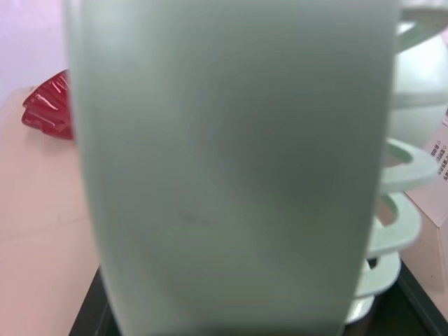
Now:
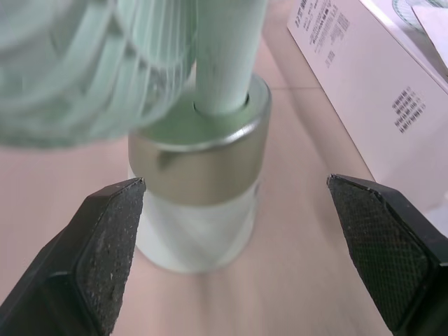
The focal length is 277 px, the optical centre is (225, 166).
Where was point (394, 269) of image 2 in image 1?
on the gripper
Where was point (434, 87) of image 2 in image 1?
out of view
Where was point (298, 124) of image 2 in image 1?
hidden
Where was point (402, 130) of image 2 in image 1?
out of view
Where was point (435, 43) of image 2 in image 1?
out of view
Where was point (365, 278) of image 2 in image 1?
on the gripper
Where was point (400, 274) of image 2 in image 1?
on the gripper
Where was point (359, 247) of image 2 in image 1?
on the gripper
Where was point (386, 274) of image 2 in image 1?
on the gripper
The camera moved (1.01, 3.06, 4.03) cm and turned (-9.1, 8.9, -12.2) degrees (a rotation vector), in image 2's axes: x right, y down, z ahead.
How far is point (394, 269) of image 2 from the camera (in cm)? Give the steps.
Match in image 1: it moves with the camera, so can't triangulate
Depth ≈ 6.8 cm
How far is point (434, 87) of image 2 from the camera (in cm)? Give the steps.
Match in image 1: out of view, so can't triangulate
Depth ≈ 16.3 cm
